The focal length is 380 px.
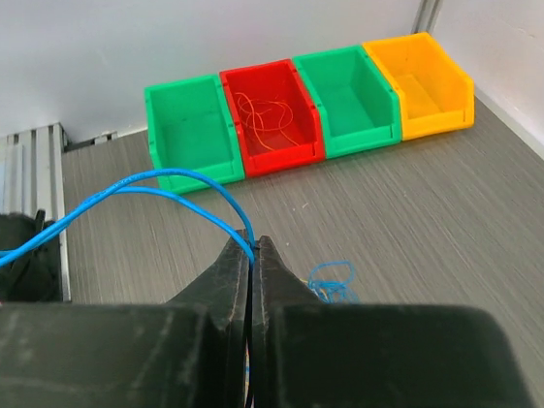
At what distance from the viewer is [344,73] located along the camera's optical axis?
64.8 centimetres

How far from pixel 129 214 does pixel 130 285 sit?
0.11 m

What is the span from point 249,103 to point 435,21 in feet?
1.38

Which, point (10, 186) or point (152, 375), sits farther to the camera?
point (10, 186)

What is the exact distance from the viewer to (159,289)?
481 mm

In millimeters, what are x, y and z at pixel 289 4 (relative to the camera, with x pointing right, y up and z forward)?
(29, 338, 632)

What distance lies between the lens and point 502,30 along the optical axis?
61.4cm

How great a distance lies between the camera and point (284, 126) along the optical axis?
0.63 metres

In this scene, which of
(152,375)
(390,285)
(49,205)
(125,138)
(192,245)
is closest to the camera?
(152,375)

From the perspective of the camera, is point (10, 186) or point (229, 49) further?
point (229, 49)

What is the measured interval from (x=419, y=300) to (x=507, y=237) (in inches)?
6.22

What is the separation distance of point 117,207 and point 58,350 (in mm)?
560

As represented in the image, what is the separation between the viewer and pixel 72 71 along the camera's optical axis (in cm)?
59.1

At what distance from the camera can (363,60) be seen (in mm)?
607

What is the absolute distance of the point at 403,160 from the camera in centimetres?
58.8

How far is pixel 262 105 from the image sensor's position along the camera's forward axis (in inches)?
25.69

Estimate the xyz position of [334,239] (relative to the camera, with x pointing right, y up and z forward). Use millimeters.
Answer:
(83, -48, 514)
